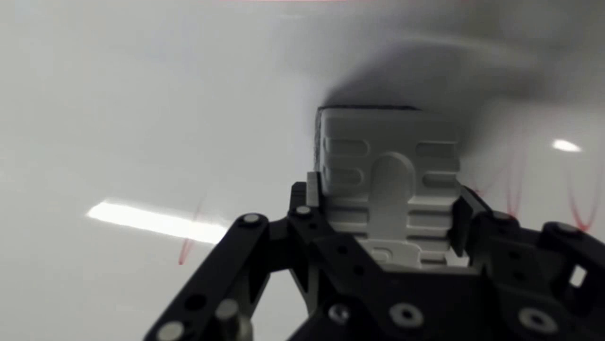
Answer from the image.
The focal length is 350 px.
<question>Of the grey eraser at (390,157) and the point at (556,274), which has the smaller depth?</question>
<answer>The point at (556,274)</answer>
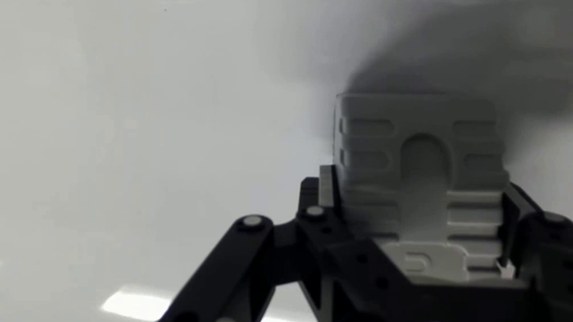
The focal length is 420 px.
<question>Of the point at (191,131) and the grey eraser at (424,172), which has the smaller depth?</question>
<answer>The grey eraser at (424,172)</answer>
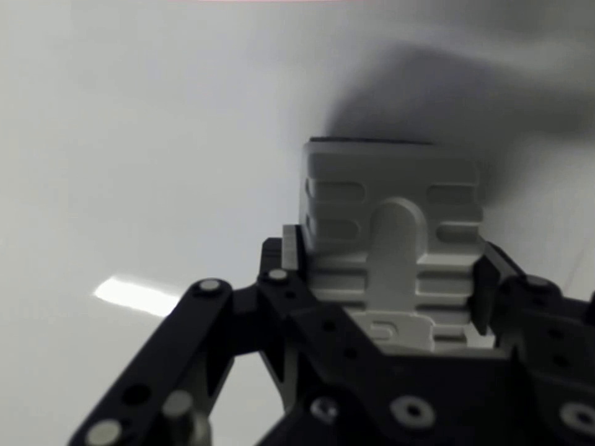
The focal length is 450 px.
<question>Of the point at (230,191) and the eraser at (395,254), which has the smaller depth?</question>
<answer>The eraser at (395,254)</answer>
